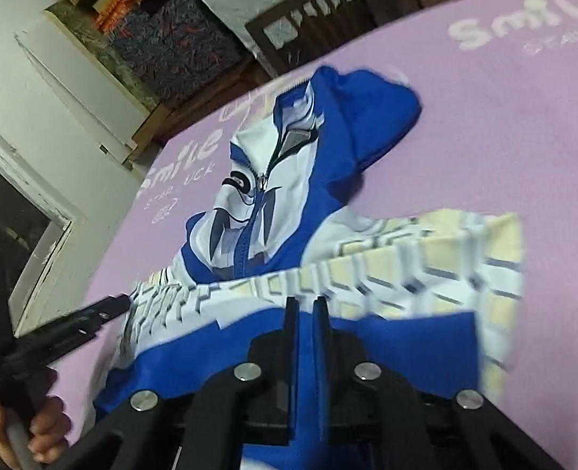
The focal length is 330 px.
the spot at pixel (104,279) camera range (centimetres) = 47.8
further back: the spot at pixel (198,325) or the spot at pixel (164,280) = spot at pixel (164,280)
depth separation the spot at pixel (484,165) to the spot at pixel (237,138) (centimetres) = 18.1
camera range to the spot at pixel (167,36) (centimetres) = 112.0
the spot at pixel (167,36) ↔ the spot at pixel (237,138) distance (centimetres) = 112.6
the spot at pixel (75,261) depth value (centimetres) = 110.7
